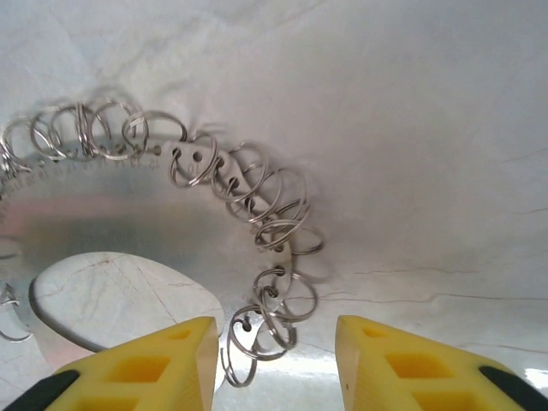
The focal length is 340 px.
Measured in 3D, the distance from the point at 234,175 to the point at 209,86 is 35 mm.
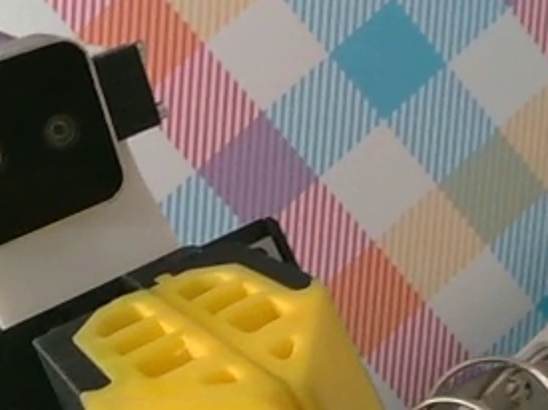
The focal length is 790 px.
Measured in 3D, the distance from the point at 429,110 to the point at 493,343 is 258 mm.
